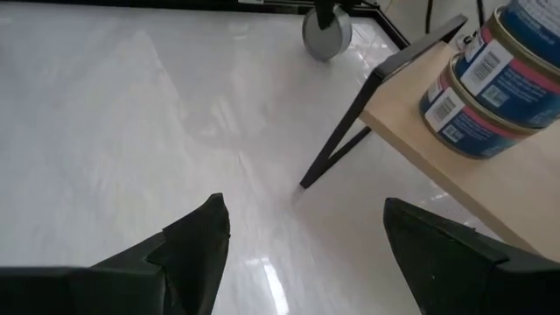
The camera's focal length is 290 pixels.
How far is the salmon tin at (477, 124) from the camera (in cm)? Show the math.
True span ≈ 7.4 cm
Edge pixels: (433, 84), (505, 149)
Span in the image = √((505 − 433)² + (149 − 84)²) = 97 px
Distance = focal length × true span / span in the image = 290 × 7.4 / 97 = 22.1 cm
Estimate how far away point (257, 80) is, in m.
0.44
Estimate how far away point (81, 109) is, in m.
0.34
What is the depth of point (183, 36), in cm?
46.1
